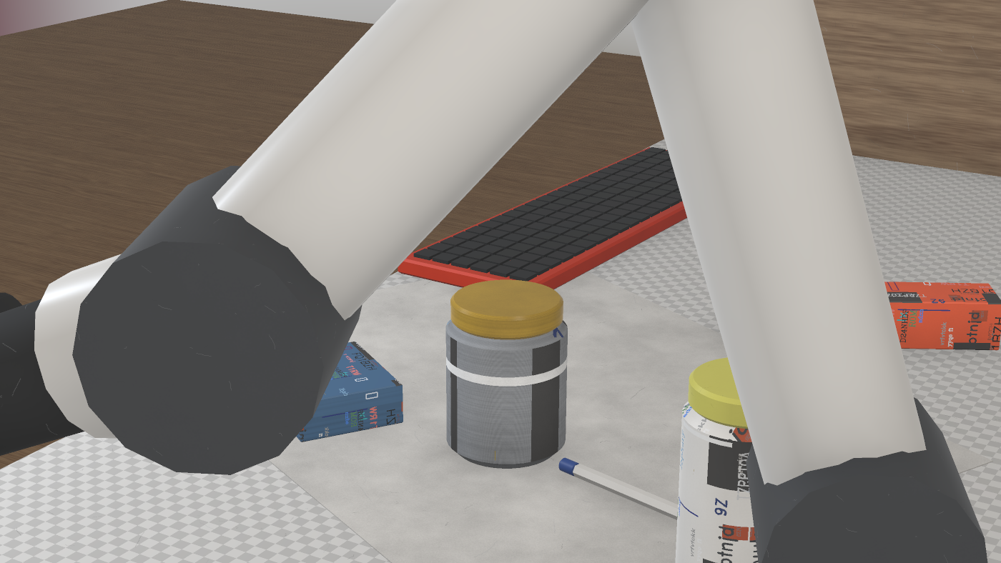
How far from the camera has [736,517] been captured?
0.80 meters

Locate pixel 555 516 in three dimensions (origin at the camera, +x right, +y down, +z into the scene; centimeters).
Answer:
(3.2, 13.8, 95.1)

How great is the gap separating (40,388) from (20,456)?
232.4 cm

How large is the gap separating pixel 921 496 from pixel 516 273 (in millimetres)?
670

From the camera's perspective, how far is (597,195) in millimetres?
1510

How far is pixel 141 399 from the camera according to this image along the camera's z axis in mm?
605

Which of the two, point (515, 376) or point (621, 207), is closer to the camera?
point (515, 376)

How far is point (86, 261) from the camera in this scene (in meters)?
3.86

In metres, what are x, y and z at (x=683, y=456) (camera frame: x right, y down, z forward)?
(0.093, 0.088, 0.820)

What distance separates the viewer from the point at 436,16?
1.982 feet

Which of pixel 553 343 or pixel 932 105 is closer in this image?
pixel 553 343

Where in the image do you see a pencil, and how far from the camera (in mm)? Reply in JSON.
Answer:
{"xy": [619, 488], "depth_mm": 972}

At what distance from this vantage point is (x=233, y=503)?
0.97 m

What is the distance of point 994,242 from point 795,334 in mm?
849

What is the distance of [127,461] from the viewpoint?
101.8 centimetres

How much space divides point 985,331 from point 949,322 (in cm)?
2.8

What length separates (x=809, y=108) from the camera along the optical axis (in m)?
0.63

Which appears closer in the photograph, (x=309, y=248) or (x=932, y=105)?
(x=309, y=248)
